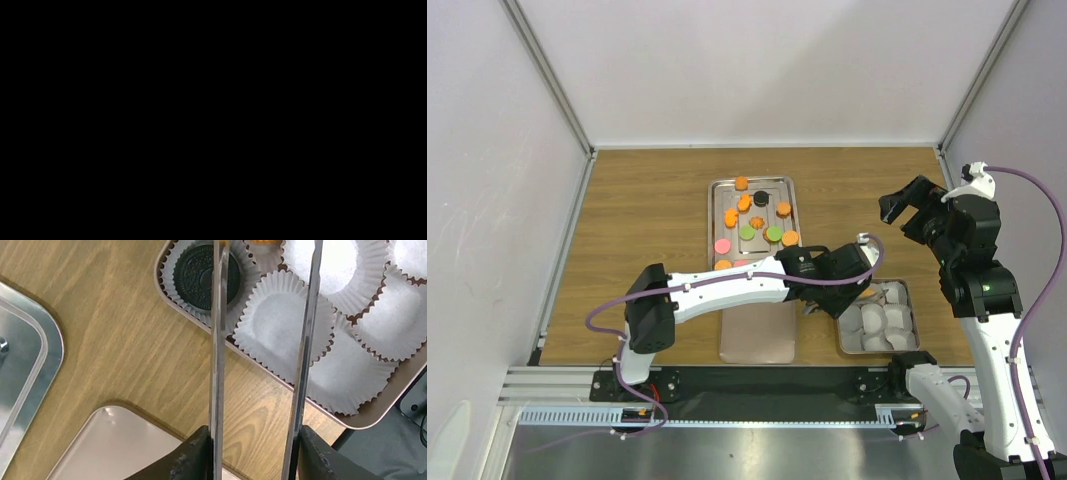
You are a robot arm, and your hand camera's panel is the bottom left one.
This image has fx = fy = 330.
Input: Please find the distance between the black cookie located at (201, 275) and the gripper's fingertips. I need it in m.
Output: 0.140 m, roughly.
